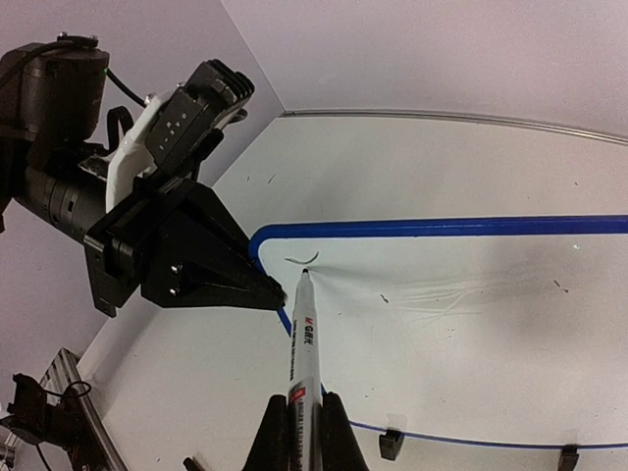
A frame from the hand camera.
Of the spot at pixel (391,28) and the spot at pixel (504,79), the spot at pixel (391,28) is higher.
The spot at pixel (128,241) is 0.26 m above the table.
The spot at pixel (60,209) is 0.28 m above the table.
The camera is 0.32 m above the table.
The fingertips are 0.23 m off the table.
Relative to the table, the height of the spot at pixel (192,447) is 0.00 m.
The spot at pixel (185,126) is 0.29 m above the table.
